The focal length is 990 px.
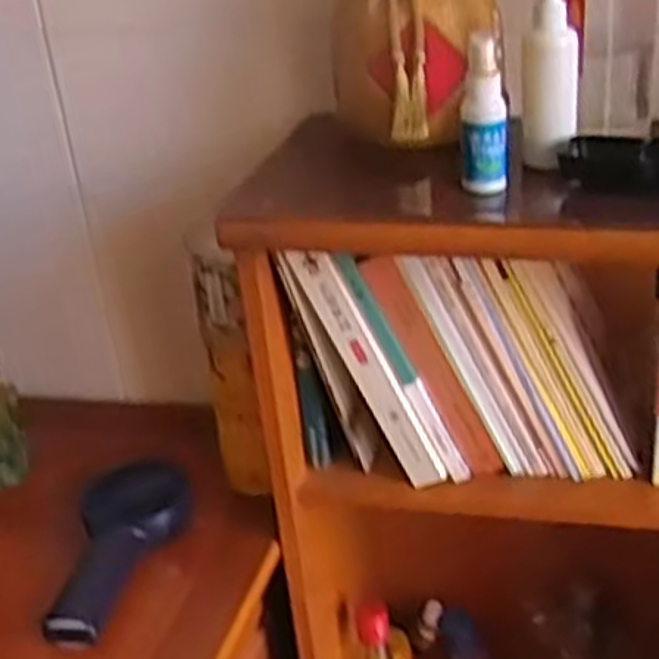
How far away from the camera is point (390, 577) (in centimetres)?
106.0

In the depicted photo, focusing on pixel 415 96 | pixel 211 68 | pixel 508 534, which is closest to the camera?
pixel 415 96

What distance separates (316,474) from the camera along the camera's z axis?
2.664ft

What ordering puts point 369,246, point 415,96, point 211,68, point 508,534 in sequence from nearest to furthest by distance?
point 369,246, point 415,96, point 211,68, point 508,534

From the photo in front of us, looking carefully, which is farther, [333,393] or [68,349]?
[68,349]

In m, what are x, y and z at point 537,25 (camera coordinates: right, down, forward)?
(0.144, -0.208, 0.679)

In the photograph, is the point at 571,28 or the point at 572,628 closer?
the point at 571,28

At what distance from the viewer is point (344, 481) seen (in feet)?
2.68

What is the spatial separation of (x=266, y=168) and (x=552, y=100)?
0.23m

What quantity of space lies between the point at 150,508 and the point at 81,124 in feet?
1.22

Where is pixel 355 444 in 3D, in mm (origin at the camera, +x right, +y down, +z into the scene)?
(22, 94, 802)

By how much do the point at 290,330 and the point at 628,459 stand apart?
0.29 metres

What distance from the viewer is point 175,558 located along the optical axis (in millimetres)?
833

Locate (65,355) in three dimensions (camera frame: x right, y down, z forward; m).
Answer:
(-0.271, 0.028, 1.063)

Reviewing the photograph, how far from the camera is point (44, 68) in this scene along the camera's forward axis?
939 mm

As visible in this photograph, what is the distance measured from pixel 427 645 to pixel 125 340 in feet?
1.47

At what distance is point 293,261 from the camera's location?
726 mm

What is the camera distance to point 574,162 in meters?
0.70

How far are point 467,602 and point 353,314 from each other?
431 millimetres

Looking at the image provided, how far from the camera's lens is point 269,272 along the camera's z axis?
2.383 feet

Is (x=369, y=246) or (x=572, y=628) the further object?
(x=572, y=628)

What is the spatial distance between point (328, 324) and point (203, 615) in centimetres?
24.4

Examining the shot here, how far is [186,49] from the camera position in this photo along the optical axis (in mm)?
903
